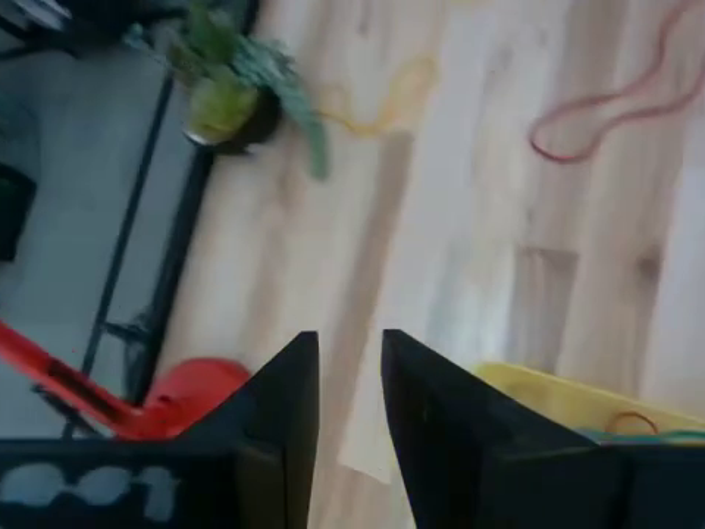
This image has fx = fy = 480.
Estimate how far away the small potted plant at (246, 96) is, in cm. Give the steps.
Physical span ≈ 16.3 cm
Endpoints: (167, 54), (326, 139)
Span in the image = √((326 − 167)² + (139 − 54)²) = 180 px
Depth = focal length × physical span / span in the image = 480 × 16.3 / 180 = 43.5 cm
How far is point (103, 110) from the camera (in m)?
2.29
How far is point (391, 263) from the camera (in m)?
0.38
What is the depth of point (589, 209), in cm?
30.7
